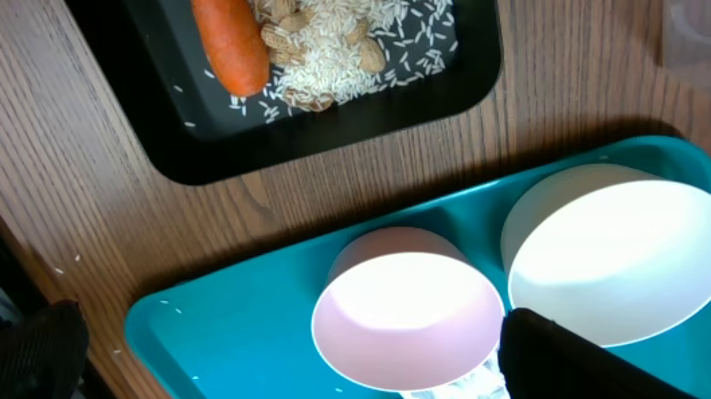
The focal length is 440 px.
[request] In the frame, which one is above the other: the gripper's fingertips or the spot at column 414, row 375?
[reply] The gripper's fingertips appear above the spot at column 414, row 375 in the frame.
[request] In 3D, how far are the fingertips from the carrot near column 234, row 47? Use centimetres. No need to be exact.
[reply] Looks like 16 centimetres.
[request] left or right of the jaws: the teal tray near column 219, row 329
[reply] Left, no doubt.
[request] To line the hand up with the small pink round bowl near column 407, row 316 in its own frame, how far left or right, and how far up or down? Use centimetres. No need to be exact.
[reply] Move the gripper 8 centimetres to the right and 17 centimetres down.
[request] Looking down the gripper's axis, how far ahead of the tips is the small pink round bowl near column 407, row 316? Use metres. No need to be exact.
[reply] 0.17 metres in the pointing direction.
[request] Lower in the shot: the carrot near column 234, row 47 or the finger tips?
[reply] In the shot, the finger tips appear lower than the carrot near column 234, row 47.
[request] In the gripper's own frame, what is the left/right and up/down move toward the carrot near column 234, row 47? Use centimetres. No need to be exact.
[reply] In the gripper's frame, pointing the fingers straight at the carrot near column 234, row 47 calls for a shift of 3 centimetres to the left and 3 centimetres up.
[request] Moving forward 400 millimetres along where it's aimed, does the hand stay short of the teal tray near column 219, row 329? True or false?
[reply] false
